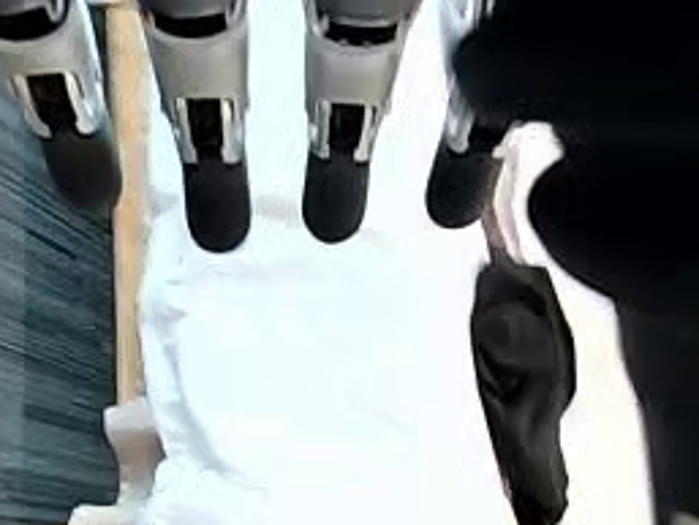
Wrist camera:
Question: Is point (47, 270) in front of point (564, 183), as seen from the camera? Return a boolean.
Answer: false

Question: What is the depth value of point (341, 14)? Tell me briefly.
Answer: Approximately 5.7 inches.

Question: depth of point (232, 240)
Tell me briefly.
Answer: 8.1 inches or so.

